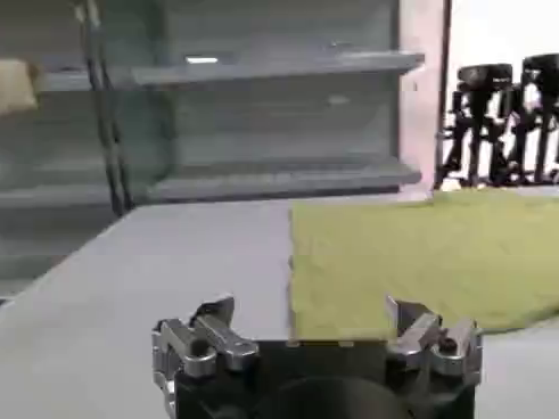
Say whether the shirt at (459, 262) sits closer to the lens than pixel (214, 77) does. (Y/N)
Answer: Y.
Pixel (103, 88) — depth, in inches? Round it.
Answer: 42 in.
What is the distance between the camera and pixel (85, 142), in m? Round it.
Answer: 1.58 m.
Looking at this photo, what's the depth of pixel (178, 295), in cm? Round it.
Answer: 43 cm.
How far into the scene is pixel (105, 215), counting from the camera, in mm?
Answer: 1628 mm.
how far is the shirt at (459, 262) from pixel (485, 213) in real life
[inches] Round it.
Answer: 9 in.
